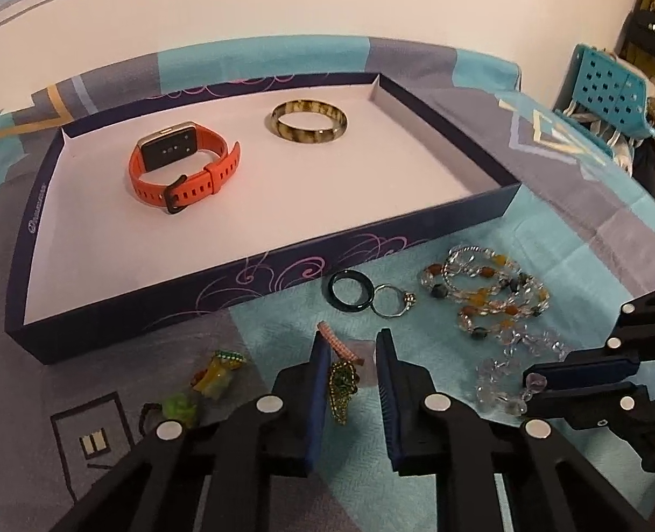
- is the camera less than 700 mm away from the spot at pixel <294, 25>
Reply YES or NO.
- YES.
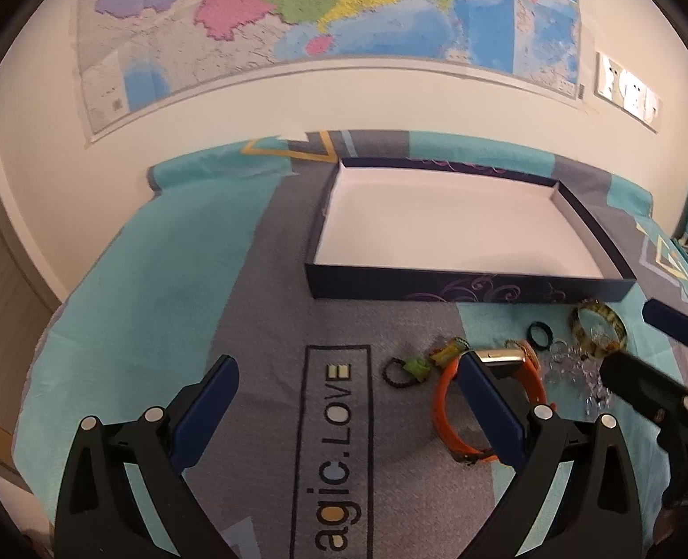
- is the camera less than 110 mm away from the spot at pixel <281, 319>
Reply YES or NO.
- NO.
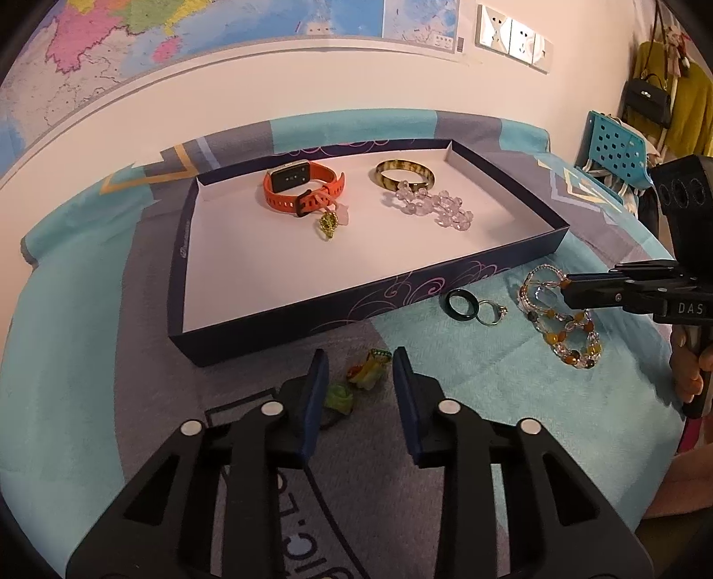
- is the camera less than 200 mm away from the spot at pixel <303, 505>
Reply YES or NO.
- YES.
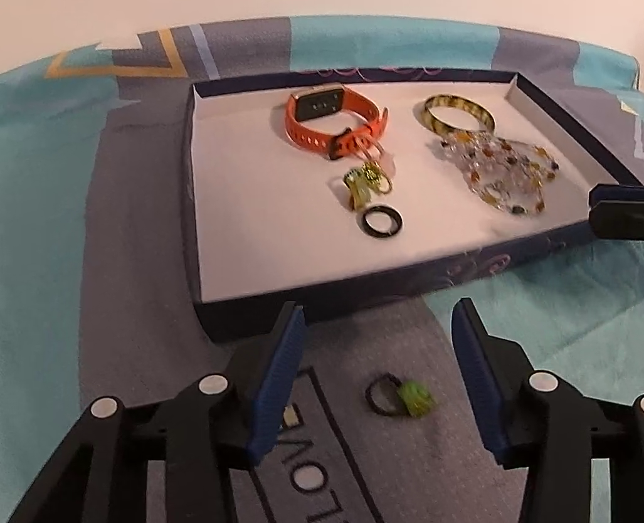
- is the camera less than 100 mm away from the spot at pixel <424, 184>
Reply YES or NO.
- NO.
